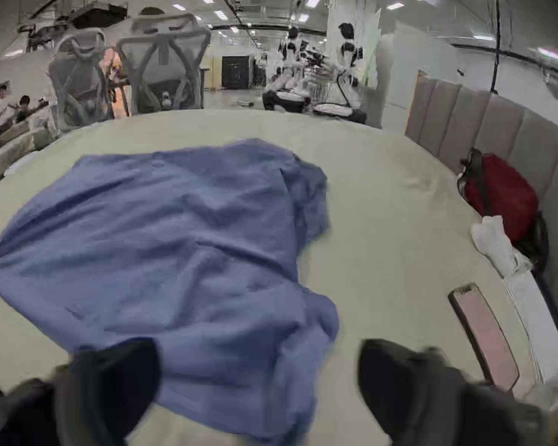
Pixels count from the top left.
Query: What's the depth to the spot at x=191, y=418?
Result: 10.2 centimeters
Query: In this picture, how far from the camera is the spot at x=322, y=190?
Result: 34.6 centimeters
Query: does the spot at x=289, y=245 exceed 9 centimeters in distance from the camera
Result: yes
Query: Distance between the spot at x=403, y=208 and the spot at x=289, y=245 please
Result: 26.9 centimeters
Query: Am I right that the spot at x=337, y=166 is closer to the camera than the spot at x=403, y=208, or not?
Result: no
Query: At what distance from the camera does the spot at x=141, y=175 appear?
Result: 34.6 centimeters
